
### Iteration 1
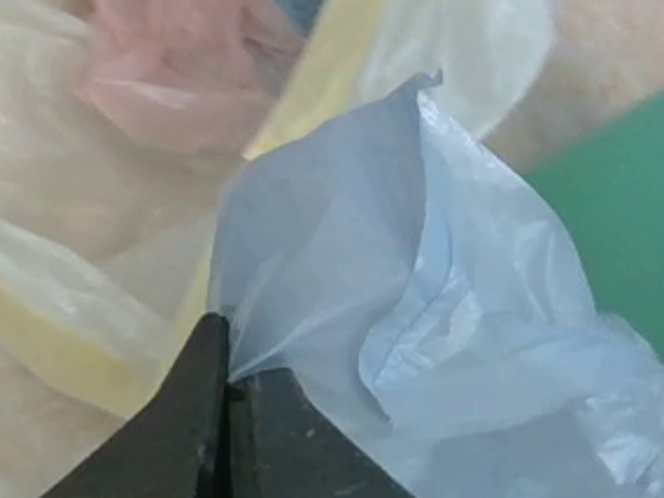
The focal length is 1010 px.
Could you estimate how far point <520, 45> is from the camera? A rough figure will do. 35 cm.
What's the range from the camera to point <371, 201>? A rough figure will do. 16 cm.
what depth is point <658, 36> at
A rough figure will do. 85 cm.
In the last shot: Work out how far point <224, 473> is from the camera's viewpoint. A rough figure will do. 10 cm.

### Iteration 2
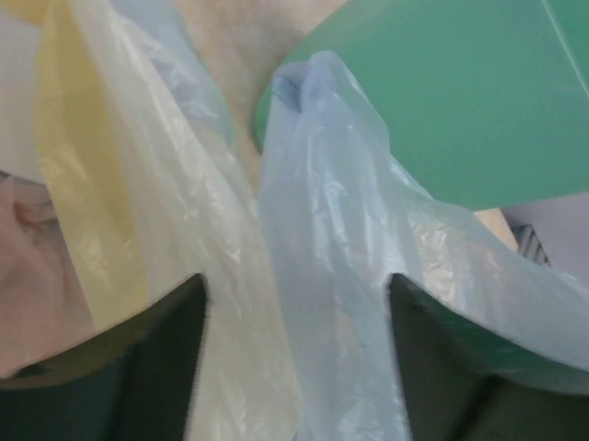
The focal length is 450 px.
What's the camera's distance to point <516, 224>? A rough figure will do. 81 cm.
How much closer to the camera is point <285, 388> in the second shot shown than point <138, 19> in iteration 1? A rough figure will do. 28 cm.

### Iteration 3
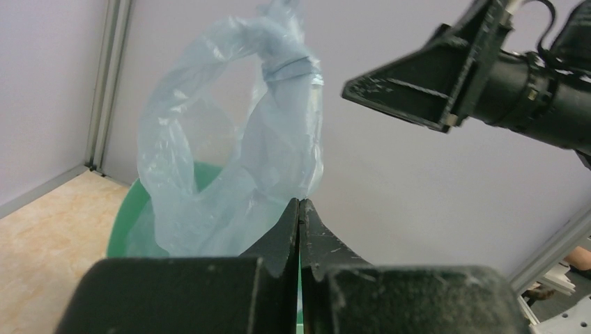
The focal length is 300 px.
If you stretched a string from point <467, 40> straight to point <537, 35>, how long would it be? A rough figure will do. 44 cm.
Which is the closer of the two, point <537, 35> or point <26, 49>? Point <26, 49>.
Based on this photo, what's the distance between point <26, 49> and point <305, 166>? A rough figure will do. 52 cm.

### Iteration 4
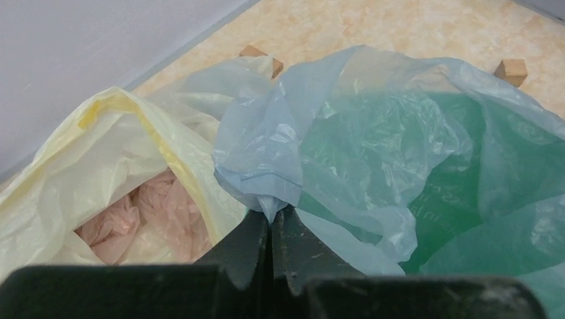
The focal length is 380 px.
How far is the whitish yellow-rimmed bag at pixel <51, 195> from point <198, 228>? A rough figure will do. 17 cm.
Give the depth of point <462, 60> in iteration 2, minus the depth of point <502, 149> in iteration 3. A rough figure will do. -33 cm.
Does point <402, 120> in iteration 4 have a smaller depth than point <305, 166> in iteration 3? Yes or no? No.
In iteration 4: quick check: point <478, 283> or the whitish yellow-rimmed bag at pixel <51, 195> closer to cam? Point <478, 283>.
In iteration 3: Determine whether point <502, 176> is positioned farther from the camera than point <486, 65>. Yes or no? Yes.
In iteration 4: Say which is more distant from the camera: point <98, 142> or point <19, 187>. Point <98, 142>.
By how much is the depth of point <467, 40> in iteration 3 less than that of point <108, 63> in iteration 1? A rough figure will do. 20 cm.
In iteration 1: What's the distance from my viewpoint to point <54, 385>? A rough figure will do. 41 cm.
